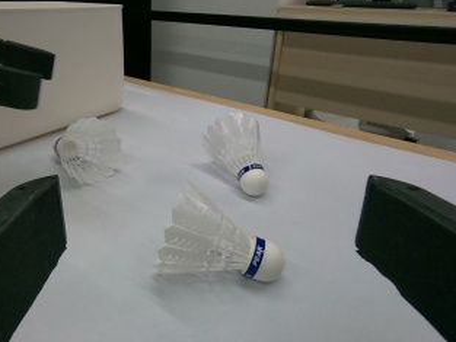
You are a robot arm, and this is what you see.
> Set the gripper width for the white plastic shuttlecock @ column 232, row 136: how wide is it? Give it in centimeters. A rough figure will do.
4 centimeters
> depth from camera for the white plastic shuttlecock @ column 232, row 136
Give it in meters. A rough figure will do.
0.30 meters
